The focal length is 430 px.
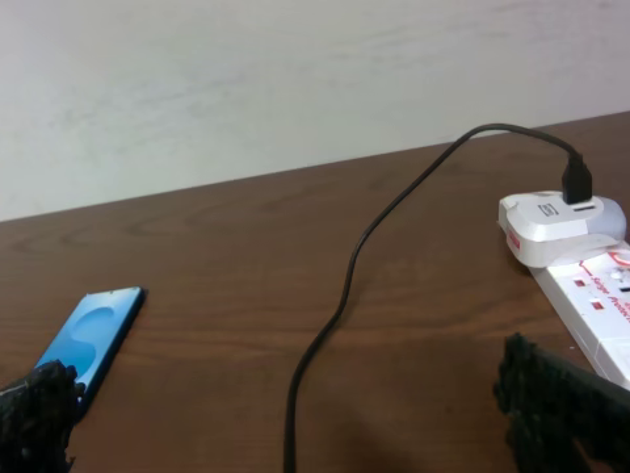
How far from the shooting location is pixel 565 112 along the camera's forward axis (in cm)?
57.1

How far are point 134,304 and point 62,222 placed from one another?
0.34 meters

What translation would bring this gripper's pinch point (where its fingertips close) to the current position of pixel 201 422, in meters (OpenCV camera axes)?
(-0.069, 0.094, 0.194)

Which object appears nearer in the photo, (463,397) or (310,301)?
(463,397)

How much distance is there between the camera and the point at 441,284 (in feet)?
1.19

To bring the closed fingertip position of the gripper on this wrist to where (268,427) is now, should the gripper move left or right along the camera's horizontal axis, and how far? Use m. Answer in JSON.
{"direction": "left", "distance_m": 0.021}

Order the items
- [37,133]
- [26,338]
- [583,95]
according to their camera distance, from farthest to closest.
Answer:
[37,133]
[583,95]
[26,338]

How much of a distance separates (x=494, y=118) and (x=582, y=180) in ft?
0.95

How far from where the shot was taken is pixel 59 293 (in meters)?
0.46

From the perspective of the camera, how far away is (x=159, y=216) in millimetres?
583

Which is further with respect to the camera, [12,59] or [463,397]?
[12,59]

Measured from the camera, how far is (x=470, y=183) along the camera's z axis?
490 millimetres

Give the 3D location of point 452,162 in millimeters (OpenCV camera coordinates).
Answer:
(167, -91, 542)

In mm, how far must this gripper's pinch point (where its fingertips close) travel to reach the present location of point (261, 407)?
213

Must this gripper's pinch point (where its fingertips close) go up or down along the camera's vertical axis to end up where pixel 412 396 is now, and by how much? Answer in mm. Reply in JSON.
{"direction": "down", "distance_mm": 67}

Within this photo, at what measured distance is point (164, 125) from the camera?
23.30 inches

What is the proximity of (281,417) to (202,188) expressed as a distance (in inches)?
16.89

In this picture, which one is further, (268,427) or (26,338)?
(26,338)

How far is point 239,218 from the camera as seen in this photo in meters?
0.53

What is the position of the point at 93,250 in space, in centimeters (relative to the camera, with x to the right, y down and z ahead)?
(-29.4, 1.8, 53.7)

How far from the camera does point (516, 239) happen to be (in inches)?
12.93

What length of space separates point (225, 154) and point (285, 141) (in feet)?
0.30

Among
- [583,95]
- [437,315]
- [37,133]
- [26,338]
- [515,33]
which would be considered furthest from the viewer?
[37,133]

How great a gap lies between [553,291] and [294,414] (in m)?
0.20

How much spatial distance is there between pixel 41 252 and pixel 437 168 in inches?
21.44

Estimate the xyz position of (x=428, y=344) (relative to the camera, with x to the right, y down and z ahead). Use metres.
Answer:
(0.079, 0.077, 0.311)

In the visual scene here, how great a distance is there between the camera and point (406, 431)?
25.8cm
